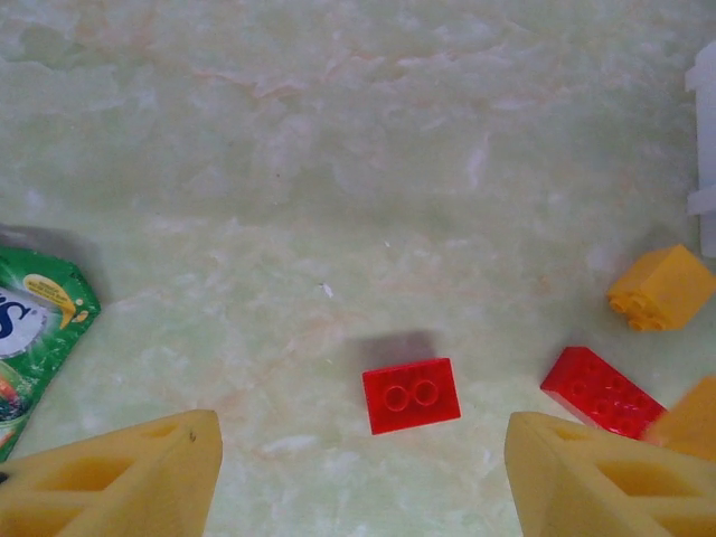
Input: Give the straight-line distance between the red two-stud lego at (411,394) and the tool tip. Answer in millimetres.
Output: 144 millimetres
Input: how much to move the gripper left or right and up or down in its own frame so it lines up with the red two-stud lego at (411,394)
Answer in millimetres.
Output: right: 25 millimetres, then down: 98 millimetres
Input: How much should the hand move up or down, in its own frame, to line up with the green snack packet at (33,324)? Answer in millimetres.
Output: down: 62 millimetres
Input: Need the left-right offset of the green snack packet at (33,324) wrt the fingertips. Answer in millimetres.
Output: left: 171 millimetres
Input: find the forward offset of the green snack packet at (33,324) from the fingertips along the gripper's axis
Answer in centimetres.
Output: 10.9 centimetres
